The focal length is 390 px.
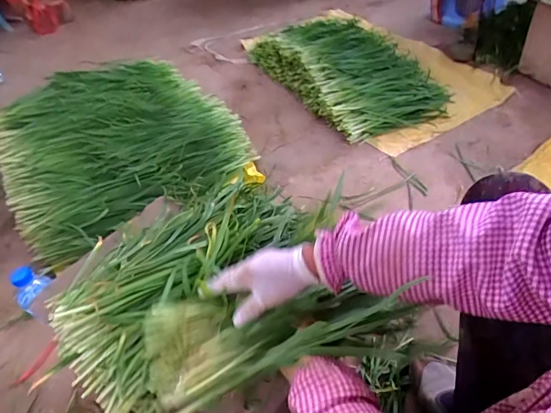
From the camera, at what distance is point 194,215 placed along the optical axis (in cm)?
61.4

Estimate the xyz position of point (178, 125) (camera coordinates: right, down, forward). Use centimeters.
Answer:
(-26.0, -21.8, 106.3)

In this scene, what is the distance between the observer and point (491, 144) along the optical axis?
3.597 ft

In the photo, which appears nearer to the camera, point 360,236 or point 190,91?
point 360,236

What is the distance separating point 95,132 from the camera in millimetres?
1041

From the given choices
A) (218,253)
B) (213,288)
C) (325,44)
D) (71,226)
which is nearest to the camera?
(213,288)

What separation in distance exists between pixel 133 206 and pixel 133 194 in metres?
0.030

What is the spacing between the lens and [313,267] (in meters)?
0.438

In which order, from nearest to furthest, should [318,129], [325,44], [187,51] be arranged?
[318,129]
[325,44]
[187,51]

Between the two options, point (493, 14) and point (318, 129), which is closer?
point (318, 129)

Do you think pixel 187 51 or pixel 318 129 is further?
pixel 187 51

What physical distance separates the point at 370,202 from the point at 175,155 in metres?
0.528

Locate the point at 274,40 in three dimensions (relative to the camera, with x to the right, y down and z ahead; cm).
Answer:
(-0.2, -59.6, 139.1)

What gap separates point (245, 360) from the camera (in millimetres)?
430

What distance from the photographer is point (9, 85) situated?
1.648 m

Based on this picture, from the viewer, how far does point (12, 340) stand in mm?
846

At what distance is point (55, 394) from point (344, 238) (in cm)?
64.5

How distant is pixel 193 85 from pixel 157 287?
3.264 feet

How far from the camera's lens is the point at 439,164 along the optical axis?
1.061 meters

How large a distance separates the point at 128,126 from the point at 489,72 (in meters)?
1.297

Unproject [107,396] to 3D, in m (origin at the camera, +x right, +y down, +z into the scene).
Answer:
(-0.205, 0.232, 0.488)

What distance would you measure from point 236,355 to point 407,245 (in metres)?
0.222

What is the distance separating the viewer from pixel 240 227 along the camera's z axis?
2.026ft
